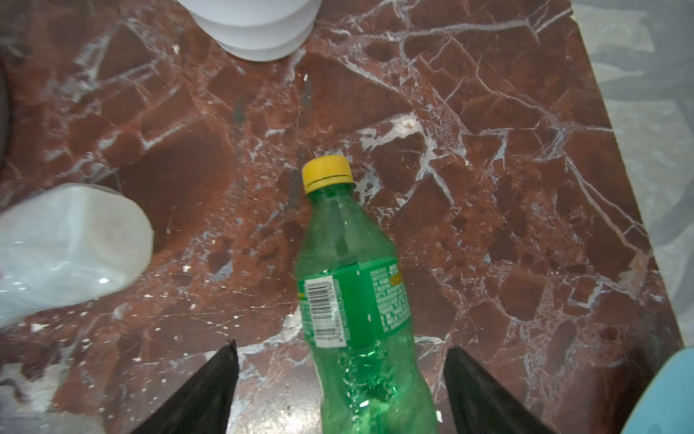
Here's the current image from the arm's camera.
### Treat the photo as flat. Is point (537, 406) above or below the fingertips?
In the photo, point (537, 406) is below the fingertips.

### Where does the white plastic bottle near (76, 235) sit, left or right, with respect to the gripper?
For the white plastic bottle near (76, 235), it's left.

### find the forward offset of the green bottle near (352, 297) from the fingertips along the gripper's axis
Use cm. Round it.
3 centimetres from the fingertips.

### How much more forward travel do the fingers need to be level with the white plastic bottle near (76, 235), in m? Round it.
0.05 metres in the pointing direction.

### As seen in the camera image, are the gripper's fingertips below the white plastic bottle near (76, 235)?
Yes.

